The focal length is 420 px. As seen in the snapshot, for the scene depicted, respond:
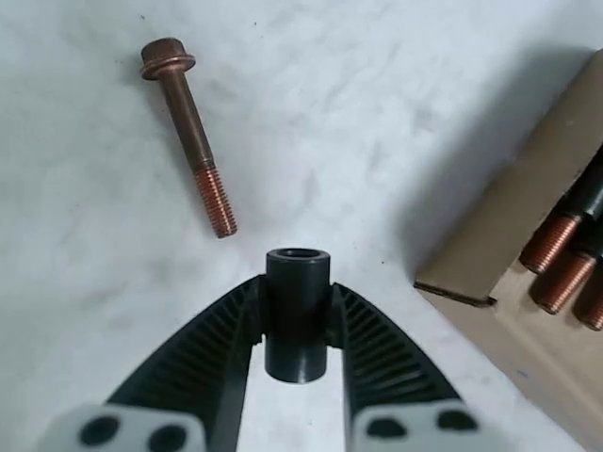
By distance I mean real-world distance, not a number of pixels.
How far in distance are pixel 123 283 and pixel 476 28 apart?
180mm

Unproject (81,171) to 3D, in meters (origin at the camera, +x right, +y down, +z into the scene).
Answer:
(-0.083, -0.020, 0.155)

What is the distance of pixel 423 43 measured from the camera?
0.181 m

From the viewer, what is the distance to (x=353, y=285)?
17.5cm

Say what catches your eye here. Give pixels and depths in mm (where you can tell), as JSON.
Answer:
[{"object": "cardboard box", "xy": [509, 273]}, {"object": "tabletop", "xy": [396, 123], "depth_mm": 179}, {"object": "black sleeve", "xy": [297, 321], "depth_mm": 120}, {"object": "copper bolt", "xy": [189, 132], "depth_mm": 155}]

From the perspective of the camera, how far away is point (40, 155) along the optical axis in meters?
0.152

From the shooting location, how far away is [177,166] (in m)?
0.161

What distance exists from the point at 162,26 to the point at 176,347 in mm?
124

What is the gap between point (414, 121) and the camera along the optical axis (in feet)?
0.591

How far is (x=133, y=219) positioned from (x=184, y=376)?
88 mm

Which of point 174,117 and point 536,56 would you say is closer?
point 174,117

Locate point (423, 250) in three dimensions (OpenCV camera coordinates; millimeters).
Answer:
(48, 11, 181)

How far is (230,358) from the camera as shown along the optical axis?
0.306 feet

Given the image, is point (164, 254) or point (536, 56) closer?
point (164, 254)

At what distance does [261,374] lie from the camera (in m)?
0.168

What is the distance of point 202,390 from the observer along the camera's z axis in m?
0.084

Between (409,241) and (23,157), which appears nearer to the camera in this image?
(23,157)
